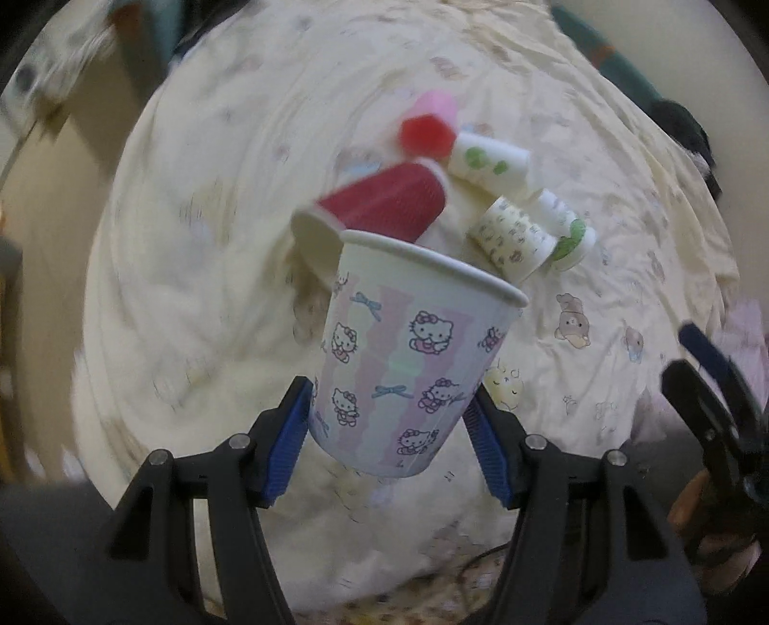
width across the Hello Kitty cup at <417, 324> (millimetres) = 51
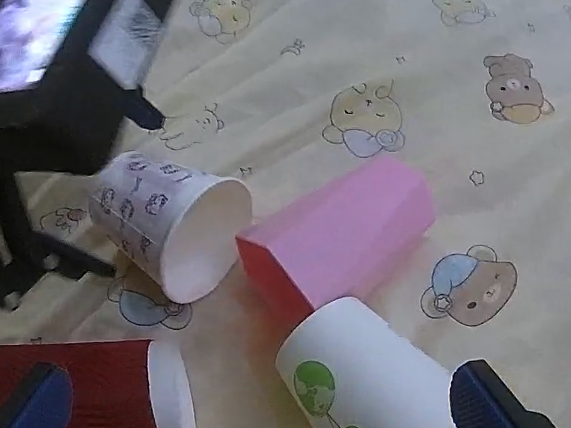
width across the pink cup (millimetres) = 56
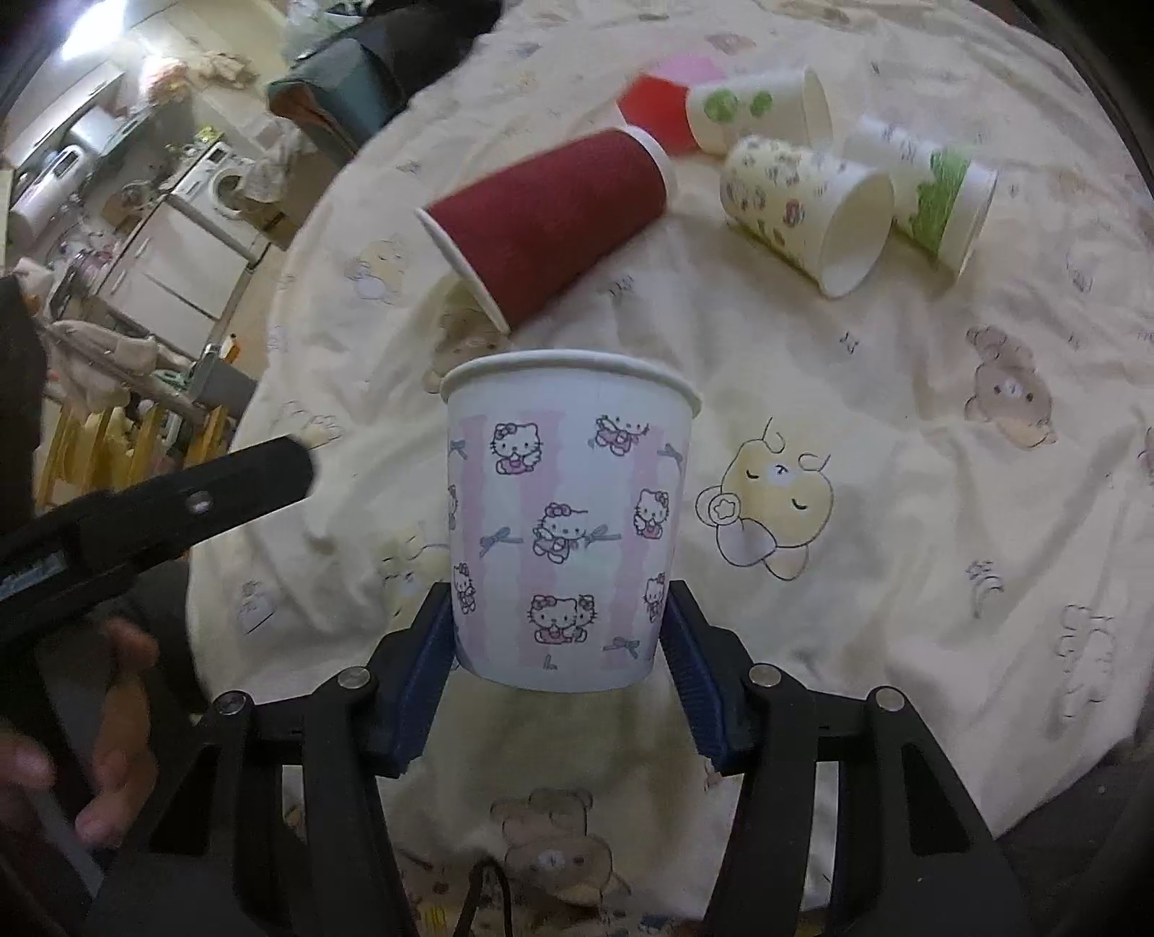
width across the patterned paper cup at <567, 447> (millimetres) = 51
